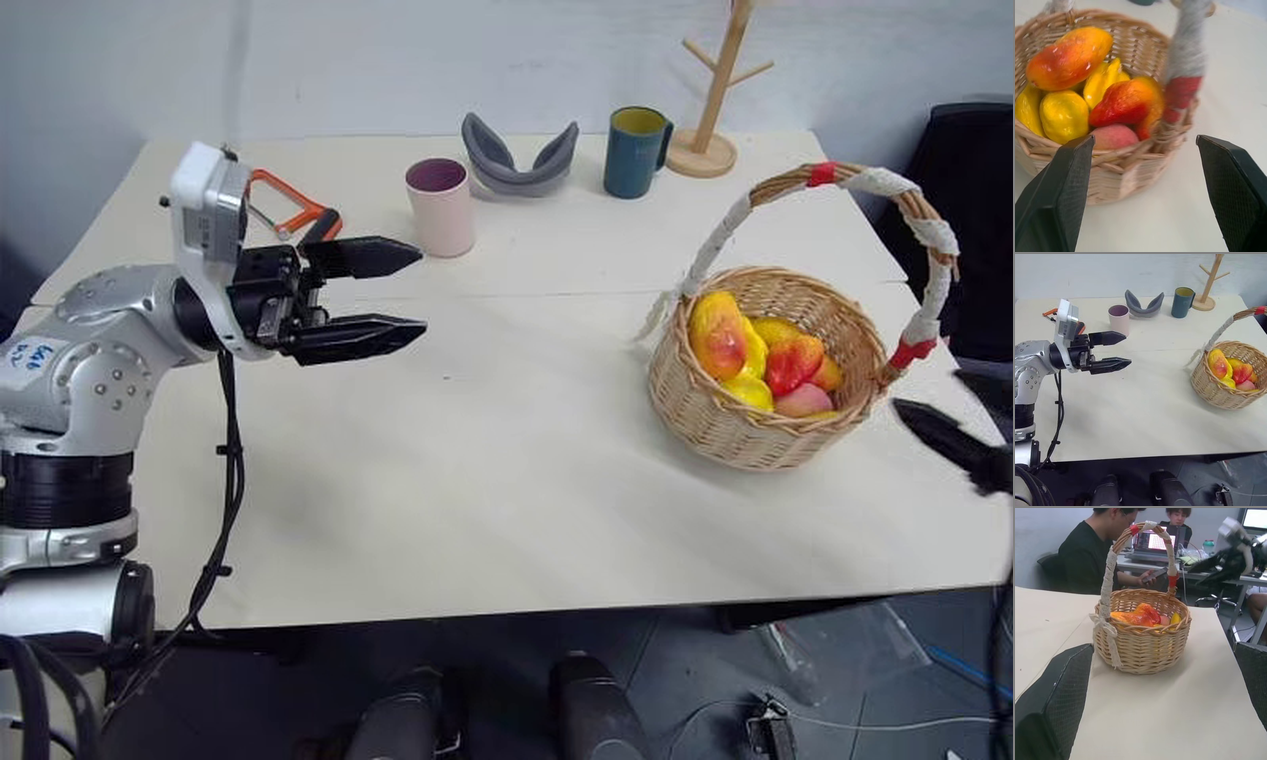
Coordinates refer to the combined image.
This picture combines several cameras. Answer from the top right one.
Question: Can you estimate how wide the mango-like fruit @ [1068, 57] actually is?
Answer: 2.0 inches

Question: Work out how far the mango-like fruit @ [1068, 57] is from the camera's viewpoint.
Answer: 8.0 inches

